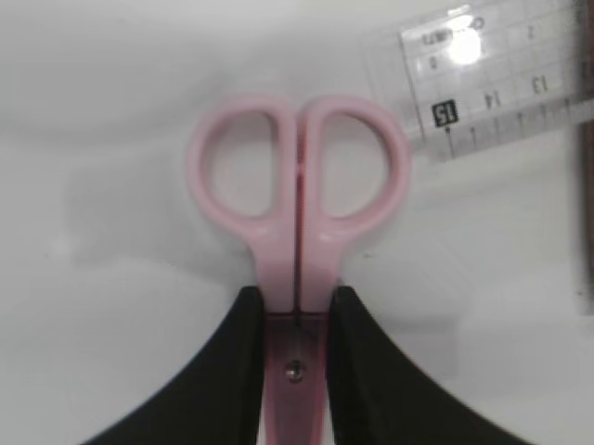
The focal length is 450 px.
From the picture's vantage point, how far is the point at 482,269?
0.121m

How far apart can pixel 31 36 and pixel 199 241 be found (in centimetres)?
6.0

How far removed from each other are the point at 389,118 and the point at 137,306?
8.1 cm

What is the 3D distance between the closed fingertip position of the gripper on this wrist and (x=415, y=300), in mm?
32

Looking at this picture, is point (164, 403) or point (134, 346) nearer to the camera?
point (164, 403)

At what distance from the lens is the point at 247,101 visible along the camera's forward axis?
0.105 m

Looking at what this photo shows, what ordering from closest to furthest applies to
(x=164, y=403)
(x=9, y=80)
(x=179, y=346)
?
(x=164, y=403) < (x=9, y=80) < (x=179, y=346)

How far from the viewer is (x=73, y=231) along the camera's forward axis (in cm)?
11.6

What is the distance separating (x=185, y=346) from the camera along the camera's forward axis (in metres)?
0.126

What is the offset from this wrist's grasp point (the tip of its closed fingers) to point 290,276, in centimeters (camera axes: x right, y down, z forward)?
(-0.1, -0.8, -0.9)

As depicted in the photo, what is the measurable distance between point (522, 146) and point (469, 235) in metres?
0.025

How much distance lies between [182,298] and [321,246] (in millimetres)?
41

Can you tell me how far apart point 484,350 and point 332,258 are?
0.176ft

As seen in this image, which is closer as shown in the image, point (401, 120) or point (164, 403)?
point (164, 403)

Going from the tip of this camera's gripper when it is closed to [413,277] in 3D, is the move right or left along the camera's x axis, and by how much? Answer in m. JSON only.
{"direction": "right", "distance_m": 0.031}

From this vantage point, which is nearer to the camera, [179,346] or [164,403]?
[164,403]

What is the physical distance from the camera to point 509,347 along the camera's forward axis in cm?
12.8

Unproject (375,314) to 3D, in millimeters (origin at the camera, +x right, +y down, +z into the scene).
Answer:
(21, 30, 124)

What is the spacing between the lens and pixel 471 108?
9.6cm

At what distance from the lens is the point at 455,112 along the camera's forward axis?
0.096 meters

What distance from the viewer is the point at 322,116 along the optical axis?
0.343 ft

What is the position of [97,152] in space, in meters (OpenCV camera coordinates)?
(-0.048, -0.013, 0.111)

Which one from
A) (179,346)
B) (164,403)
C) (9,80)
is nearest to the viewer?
(164,403)

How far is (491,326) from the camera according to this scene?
0.413 ft

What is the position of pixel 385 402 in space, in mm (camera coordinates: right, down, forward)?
(13, 30, 69)

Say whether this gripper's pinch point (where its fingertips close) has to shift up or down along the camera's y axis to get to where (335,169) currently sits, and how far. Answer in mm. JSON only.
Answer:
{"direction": "up", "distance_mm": 34}

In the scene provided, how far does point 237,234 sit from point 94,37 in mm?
55
